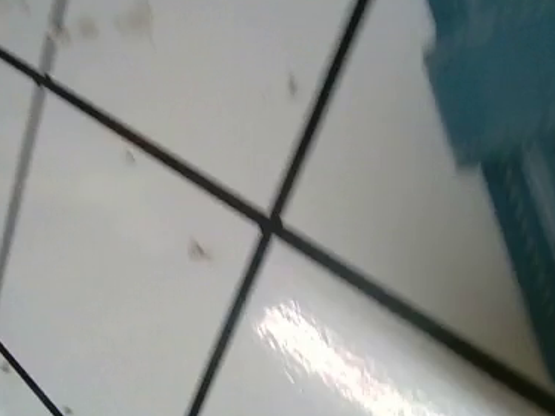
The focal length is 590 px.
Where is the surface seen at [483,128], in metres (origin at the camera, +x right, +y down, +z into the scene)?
(0.033, -0.013, 0.099)

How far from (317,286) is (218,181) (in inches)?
1.46

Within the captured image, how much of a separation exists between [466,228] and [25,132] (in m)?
0.15

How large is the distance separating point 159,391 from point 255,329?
0.134ft

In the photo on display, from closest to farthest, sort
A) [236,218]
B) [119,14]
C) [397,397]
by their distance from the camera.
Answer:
[397,397] < [236,218] < [119,14]

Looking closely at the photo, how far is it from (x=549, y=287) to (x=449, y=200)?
25 mm

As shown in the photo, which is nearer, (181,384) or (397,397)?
(397,397)

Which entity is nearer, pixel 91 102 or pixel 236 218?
pixel 236 218

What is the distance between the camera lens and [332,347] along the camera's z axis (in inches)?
5.07

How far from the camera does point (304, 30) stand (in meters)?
0.13

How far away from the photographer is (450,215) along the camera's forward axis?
0.374 ft

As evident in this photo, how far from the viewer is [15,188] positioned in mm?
198

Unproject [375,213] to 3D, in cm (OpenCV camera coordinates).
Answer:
(2.0, 0.1, 12.2)

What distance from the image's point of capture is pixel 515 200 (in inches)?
3.90

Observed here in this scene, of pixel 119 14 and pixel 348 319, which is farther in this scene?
pixel 119 14

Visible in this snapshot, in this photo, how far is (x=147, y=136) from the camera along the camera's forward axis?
0.16 m

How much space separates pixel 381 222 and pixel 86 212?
96 mm

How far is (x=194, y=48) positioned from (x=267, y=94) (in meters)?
0.03

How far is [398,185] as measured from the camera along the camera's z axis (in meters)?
0.12

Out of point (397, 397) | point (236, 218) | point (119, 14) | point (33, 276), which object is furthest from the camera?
point (33, 276)

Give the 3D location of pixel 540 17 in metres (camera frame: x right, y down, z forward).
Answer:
(0.039, -0.028, 0.092)

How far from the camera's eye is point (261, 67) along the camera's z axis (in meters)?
0.14

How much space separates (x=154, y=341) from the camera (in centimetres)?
16.1
